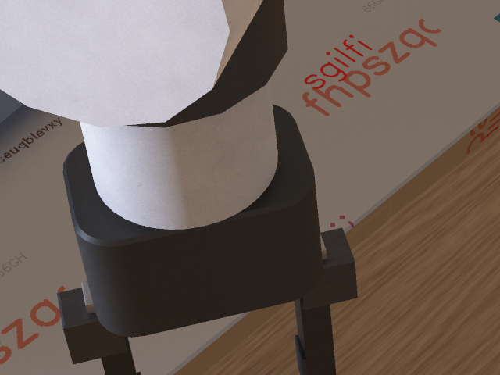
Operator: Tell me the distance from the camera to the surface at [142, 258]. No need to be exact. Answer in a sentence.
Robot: The camera is 53 centimetres from the surface at [142, 258].
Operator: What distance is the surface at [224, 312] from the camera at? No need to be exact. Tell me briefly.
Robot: Maybe 55 centimetres.
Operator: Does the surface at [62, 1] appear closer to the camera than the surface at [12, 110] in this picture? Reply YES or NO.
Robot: YES.
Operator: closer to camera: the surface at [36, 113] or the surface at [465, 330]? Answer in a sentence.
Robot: That would be the surface at [36, 113].
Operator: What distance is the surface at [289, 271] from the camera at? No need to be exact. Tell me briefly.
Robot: 55 centimetres or so.
